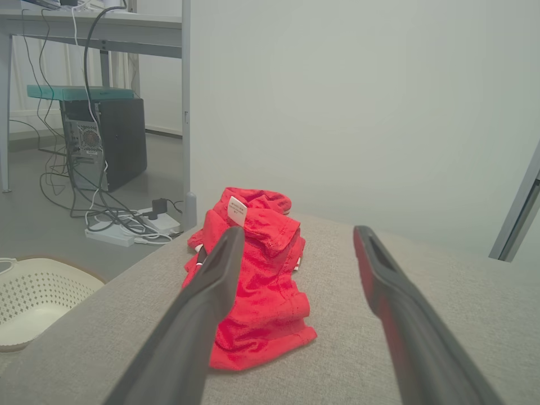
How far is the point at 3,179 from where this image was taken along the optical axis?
1.427m

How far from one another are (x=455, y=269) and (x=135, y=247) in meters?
1.049

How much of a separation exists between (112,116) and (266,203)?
140.1 centimetres

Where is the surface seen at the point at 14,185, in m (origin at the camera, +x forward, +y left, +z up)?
(1.534, 1.312, 0.086)

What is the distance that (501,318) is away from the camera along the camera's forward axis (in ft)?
0.973

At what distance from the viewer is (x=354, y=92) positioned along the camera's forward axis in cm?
69.0

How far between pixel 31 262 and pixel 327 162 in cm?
78.2

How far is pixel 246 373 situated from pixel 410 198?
0.652m

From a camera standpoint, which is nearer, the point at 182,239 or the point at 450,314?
the point at 450,314

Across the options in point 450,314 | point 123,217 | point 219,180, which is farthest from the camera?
point 123,217

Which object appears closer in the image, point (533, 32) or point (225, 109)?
point (533, 32)

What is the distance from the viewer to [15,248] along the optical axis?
104.6cm

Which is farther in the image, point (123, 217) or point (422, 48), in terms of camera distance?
point (123, 217)

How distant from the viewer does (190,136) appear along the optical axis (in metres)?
0.890

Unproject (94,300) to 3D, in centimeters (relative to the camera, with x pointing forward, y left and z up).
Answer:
(33.5, 19.6, -11.0)

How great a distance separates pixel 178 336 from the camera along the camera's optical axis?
65mm

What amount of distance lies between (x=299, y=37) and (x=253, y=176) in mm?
402

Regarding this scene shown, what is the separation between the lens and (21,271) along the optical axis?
0.719 meters

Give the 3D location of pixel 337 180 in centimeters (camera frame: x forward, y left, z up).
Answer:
(78.3, -19.3, 6.2)

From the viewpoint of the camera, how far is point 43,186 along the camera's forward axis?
154.2 centimetres

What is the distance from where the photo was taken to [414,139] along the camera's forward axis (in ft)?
2.230

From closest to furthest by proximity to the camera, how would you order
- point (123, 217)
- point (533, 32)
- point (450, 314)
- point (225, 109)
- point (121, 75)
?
point (450, 314)
point (533, 32)
point (225, 109)
point (123, 217)
point (121, 75)

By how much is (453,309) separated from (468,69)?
0.577 metres
